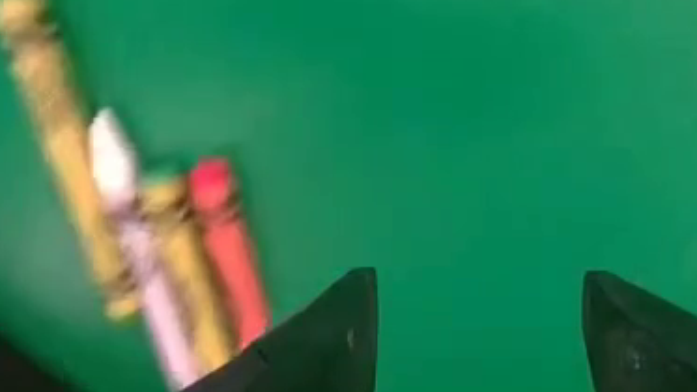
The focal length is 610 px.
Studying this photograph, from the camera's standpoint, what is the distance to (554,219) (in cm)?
15.2

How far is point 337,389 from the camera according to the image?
0.075 meters

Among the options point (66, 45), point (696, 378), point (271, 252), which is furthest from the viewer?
point (271, 252)

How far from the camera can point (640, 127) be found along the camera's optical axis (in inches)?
5.50

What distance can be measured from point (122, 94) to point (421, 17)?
6.9 centimetres

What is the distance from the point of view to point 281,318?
0.168 metres

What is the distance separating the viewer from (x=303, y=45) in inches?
5.33

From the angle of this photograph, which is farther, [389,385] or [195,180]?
[389,385]

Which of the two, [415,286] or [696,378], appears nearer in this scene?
[696,378]

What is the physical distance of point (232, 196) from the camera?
0.148 m

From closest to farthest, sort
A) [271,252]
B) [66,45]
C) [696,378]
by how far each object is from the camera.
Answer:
[696,378], [66,45], [271,252]

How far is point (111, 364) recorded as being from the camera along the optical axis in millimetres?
177

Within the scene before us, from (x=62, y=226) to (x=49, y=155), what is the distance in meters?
0.019

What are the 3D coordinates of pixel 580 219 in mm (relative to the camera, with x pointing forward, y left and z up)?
(151, -60, -6)

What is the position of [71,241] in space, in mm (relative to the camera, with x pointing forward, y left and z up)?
(160, 68, -11)

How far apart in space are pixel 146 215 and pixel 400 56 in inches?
2.70

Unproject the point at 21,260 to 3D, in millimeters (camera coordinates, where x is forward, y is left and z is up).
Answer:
(162, 81, -16)

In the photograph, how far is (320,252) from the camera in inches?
6.23

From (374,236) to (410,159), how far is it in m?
0.023

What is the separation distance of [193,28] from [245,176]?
1.40 inches

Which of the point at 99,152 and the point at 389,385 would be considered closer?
the point at 99,152

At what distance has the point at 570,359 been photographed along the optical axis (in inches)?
6.74

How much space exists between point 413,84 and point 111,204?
0.074 m
